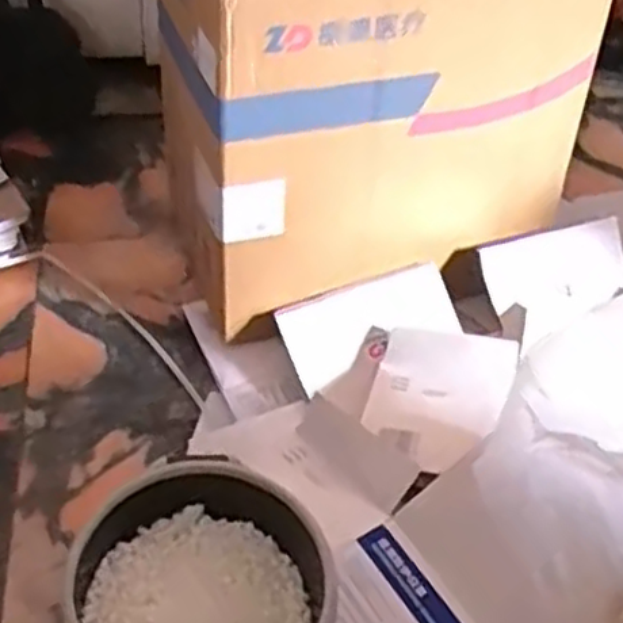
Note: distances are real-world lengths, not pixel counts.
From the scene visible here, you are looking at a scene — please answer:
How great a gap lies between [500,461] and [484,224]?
65.2 cm

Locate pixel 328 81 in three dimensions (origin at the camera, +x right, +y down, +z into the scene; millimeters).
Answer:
(22, -287, 1077)

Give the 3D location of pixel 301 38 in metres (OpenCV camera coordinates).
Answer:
(-0.011, -0.327, 1.023)

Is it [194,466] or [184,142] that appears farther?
[184,142]

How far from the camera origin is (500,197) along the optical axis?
1274 mm

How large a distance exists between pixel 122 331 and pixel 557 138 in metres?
0.70

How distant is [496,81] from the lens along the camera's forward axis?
1151 mm

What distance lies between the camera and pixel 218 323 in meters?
1.29

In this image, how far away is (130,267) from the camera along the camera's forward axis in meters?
1.45

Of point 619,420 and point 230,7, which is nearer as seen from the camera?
point 619,420

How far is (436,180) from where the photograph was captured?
4.025 feet

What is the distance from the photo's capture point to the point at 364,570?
3.329 ft

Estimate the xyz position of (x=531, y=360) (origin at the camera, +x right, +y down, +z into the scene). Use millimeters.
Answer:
(186, 40, 769)

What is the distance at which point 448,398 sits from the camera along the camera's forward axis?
1.20 metres

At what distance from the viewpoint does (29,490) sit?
112.9 centimetres

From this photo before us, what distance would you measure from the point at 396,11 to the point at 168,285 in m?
0.61

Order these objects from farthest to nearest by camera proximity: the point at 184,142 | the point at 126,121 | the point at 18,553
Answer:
the point at 126,121 > the point at 184,142 > the point at 18,553

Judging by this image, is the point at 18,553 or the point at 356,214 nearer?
the point at 18,553

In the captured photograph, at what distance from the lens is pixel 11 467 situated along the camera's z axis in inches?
45.15

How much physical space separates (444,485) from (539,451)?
0.38 metres

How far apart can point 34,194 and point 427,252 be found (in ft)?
2.26

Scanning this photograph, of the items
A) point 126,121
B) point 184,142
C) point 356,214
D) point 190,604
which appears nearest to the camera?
point 190,604

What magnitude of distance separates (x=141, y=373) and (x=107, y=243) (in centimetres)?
27.7
